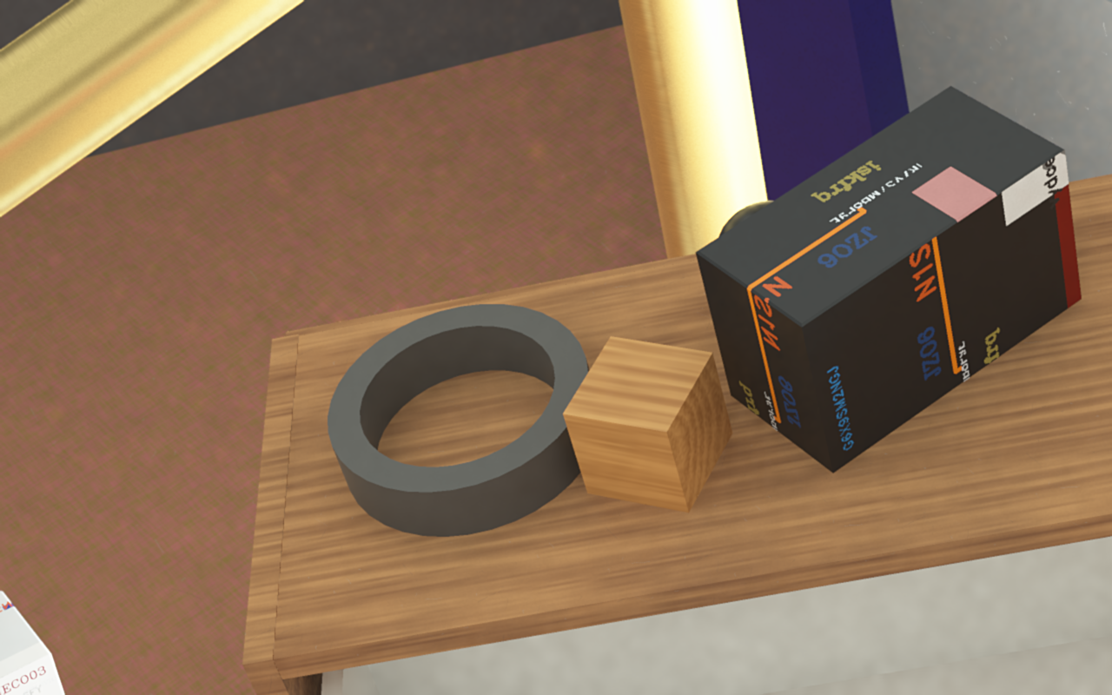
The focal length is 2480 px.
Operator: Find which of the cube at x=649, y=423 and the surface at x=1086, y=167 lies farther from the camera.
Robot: surface at x=1086, y=167
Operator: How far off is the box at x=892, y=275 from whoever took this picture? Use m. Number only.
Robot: 0.86
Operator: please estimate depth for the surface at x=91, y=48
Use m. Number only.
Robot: 1.10
